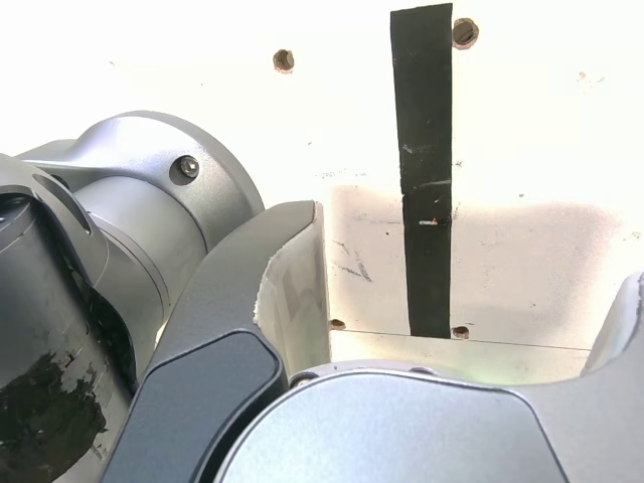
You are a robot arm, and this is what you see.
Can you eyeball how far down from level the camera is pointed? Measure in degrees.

54°.

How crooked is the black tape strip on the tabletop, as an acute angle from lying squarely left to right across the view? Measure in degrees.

81°.

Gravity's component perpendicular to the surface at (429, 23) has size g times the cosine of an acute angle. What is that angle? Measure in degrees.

1°.

